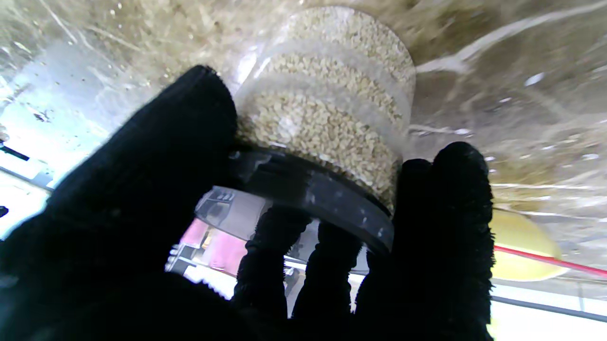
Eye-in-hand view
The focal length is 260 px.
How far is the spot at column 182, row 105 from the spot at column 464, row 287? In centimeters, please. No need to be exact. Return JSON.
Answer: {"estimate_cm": 9}
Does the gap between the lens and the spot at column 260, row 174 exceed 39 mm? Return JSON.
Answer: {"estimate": true}
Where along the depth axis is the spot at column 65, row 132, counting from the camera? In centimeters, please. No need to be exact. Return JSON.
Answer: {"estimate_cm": 36}
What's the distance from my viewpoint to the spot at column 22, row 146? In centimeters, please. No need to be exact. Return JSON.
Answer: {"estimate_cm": 53}
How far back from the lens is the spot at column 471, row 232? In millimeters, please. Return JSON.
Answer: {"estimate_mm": 73}
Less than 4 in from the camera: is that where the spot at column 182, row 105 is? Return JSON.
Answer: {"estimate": true}
